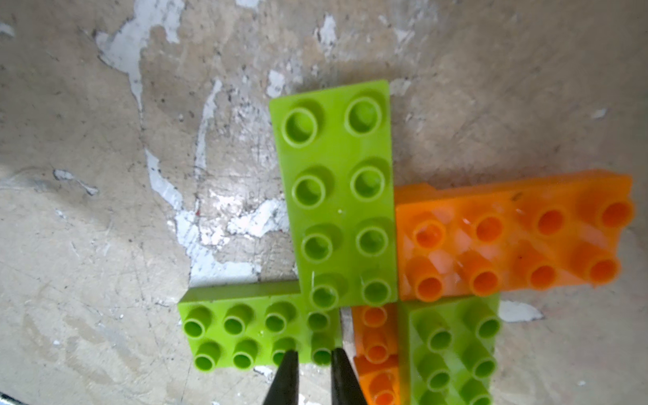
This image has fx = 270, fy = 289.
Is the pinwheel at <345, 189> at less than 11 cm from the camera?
Yep.
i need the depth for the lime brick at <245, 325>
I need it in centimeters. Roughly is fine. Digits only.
10
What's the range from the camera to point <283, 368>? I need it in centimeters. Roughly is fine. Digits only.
8
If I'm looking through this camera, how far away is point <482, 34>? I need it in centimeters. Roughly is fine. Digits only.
8
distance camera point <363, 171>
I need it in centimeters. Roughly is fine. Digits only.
7
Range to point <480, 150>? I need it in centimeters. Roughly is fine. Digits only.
9
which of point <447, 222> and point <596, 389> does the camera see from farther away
point <596, 389>
